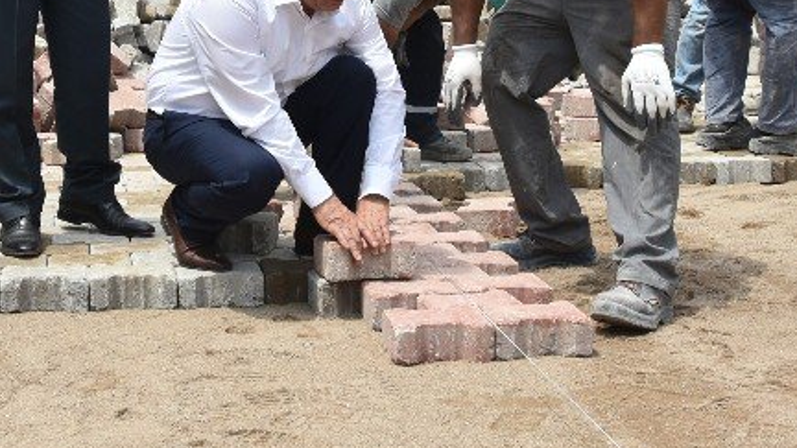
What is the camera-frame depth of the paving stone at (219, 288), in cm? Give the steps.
Edges: (176, 289), (264, 283)
Real span parallel to the image plane ≈ 25.1 cm
Span in pixels = √((264 - 176)² + (289 - 283)²) = 88 px
Focal length ≈ 1440 px
Depth = focal length × real span / span in pixels = 1440 × 25.1 / 88 = 410.7 cm
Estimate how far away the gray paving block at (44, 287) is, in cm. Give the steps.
Edges: (0, 290), (89, 290)
Real span parallel to the image plane ≈ 25.5 cm
Span in pixels = 89 - 0 = 89 px
Depth = focal length × real span / span in pixels = 1440 × 25.5 / 89 = 412.6 cm
